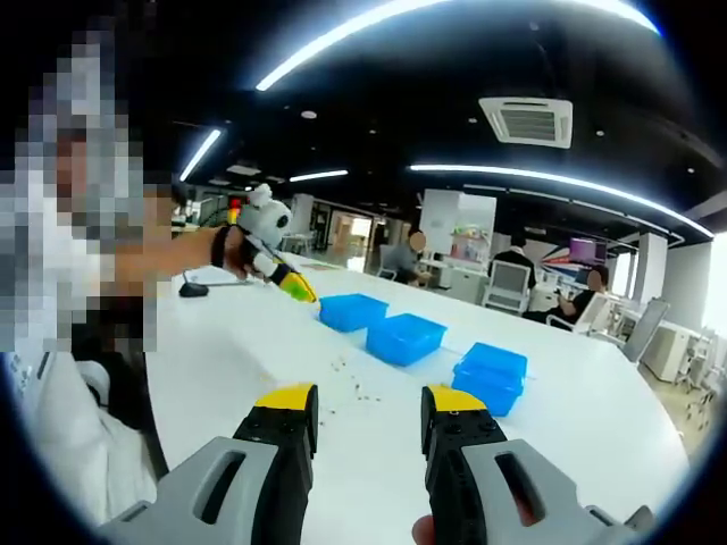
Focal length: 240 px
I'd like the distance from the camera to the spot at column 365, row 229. Around 4447 mm
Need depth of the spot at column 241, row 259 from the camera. Around 348 mm
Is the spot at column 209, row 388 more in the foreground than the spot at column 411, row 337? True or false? True
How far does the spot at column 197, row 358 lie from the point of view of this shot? Around 299 mm
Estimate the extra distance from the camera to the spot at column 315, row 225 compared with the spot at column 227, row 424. Around 4339 mm
